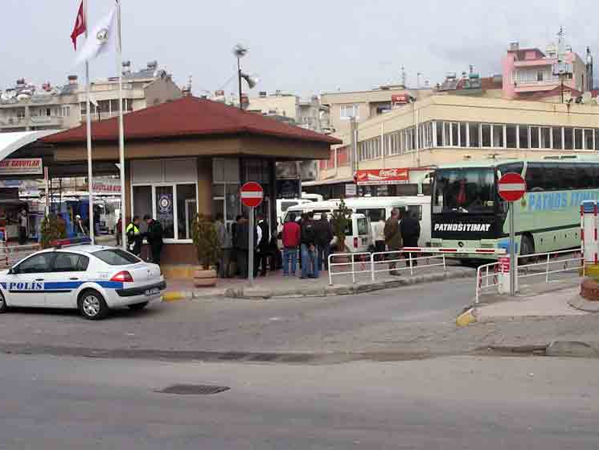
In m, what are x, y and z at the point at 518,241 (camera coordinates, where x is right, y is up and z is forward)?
(7.64, -0.59, 28.56)

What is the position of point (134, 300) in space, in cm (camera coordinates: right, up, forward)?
(-358, -164, 1779)

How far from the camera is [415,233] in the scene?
26319 mm

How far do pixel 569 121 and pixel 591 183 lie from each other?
24.9 m

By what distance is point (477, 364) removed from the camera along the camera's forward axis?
37.5ft

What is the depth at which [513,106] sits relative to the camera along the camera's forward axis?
5571cm

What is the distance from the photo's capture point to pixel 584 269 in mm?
21169

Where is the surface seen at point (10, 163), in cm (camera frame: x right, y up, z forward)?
(-1217, 257, 3444)

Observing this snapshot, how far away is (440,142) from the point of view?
174 ft

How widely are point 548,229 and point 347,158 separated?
43.4 m

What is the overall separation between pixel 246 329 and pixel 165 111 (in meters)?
10.7

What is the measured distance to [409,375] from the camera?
10.8m

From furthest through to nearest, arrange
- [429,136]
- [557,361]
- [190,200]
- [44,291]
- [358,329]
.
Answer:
[429,136] → [190,200] → [44,291] → [358,329] → [557,361]

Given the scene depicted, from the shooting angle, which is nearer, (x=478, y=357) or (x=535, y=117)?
(x=478, y=357)

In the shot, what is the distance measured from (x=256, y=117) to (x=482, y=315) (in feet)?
41.2

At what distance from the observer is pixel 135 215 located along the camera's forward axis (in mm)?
24325

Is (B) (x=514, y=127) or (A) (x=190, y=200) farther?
(B) (x=514, y=127)

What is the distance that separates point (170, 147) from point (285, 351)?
10.8 metres

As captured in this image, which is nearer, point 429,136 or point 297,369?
point 297,369

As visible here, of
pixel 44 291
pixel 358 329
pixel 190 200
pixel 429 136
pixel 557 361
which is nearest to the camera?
pixel 557 361

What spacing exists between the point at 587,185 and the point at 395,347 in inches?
922

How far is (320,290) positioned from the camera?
20796 millimetres

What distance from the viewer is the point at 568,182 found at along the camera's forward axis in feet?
107
